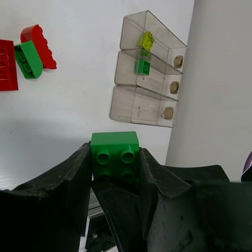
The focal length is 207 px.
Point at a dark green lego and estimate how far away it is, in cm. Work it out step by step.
Pixel: (115, 152)
Edges: (114, 132), (114, 178)
Apparent size = 178 - 132 = 46 px
True size: about 3.2 cm
Distance from the camera = focal length * true size / apparent size = 207 * 3.2 / 46 = 14.4 cm
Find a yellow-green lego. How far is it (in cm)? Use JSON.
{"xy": [145, 40], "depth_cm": 49.6}
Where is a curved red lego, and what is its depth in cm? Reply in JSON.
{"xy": [40, 45], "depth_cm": 28.4}
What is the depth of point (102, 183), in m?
0.131
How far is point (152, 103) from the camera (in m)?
0.603
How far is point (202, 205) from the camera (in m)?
0.035
